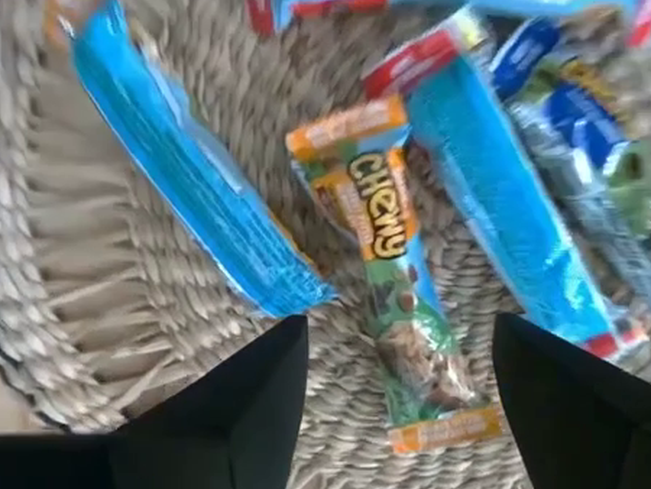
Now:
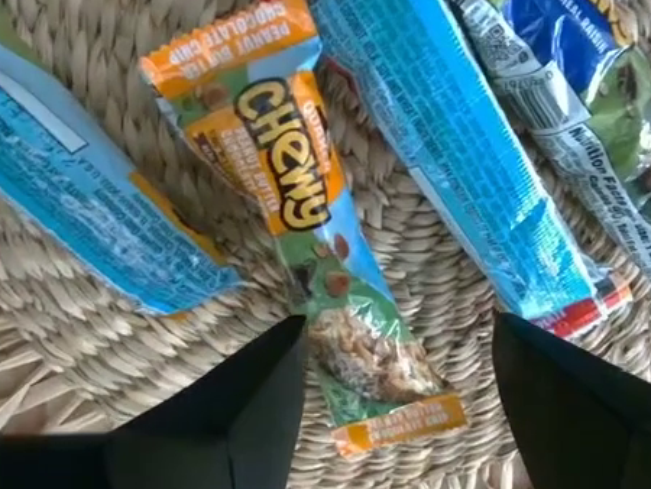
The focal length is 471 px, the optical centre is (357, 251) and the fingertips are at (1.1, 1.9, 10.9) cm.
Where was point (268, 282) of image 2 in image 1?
[348, 302]
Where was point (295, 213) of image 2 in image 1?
[382, 246]
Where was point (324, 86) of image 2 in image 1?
[407, 157]
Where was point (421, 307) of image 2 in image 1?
[468, 333]
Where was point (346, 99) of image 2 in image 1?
[420, 167]
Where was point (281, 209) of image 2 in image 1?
[373, 242]
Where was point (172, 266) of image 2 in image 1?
[290, 279]
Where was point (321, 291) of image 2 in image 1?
[395, 306]
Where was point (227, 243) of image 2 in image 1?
[323, 268]
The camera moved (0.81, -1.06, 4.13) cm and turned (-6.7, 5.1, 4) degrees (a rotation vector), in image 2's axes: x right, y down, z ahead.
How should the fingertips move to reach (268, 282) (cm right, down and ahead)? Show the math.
In image 1: (348, 302)
Lens distortion: small
Without the rotation = (348, 302) rotated by (6.7, -5.1, -4) degrees = (308, 249)
Parallax in x = 308 - 268 = 40 px
Pixels from centre = 308 - 357 = -49 px
Depth = (focal length · move right - pixels from centre · move ahead) / parallax = (471 · 0.81 - (-49) · 4.13) / 40 = (381.51 - (-202.37)) / 40 = 583.88 / 40 = 14.6 cm
Right of the camera = (x - centre x) · depth / focal length = (268 - 357) · 14.6 / 471 = -2.8 cm
Down from the camera = (y - centre y) · depth / focal length = (282 - 251) · 14.6 / 471 = 1.0 cm
From the fingertips = (right, down, depth) - fingertips = (-2.8, 1.0, 14.6) - (1.1, 1.9, 10.9) = (-3.9, -0.9, 3.7) cm
Would the fingertips close on that exact spot? no
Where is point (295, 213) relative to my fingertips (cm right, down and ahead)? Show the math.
In image 1: (382, 246)
Lens distortion: small
Without the rotation = (382, 246) rotated by (6.7, -5.1, -4) degrees = (338, 190)
Parallax in x = 338 - 295 = 43 px
Pixels from centre = 338 - 357 = -19 px
Depth = (focal length · move right - pixels from centre · move ahead) / parallax = (471 · 0.81 - (-19) · 4.13) / 43 = (381.51 - (-78.47)) / 43 = 459.98 / 43 = 10.7 cm
Right of the camera = (x - centre x) · depth / focal length = (295 - 357) · 10.7 / 471 = -1.4 cm
Down from the camera = (y - centre y) · depth / focal length = (213 - 251) · 10.7 / 471 = -0.9 cm
From the fingertips = (right, down, depth) - fingertips = (-1.4, -0.9, 10.7) - (1.1, 1.9, 10.9) = (-2.5, -2.8, -0.2) cm
Would the fingertips close on that exact spot? no
